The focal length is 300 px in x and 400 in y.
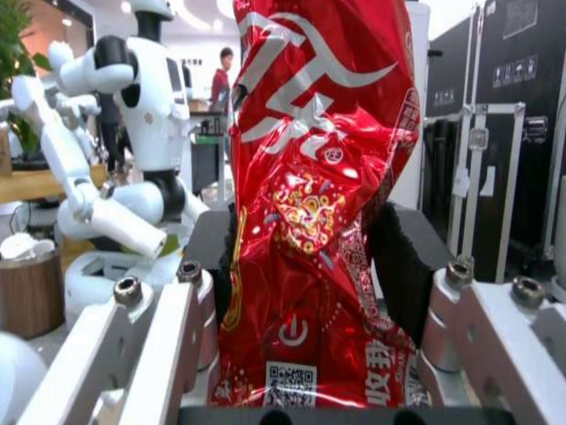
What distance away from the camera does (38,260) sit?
1.19m

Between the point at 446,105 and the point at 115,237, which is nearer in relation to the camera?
the point at 115,237

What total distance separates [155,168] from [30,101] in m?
0.45

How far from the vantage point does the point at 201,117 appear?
2.08m

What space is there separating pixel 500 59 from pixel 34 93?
2503mm

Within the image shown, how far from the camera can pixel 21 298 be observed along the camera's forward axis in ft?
3.81

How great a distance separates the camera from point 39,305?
3.928ft

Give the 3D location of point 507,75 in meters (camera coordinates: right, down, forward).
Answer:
(1.416, -0.650, 1.894)

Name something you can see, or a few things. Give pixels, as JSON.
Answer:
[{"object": "can", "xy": [315, 174]}]

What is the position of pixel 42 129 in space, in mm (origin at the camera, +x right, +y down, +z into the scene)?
(-852, -220, 1042)

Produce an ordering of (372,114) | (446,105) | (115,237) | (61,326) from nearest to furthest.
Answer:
(372,114)
(115,237)
(61,326)
(446,105)

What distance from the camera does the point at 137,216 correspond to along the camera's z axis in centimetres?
111.0

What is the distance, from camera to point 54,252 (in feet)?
4.12

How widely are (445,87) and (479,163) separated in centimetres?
133.6

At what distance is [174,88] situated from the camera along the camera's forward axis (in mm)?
1187

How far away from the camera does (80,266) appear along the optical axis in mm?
1189

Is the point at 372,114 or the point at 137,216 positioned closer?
the point at 372,114

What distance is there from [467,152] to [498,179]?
0.16 metres
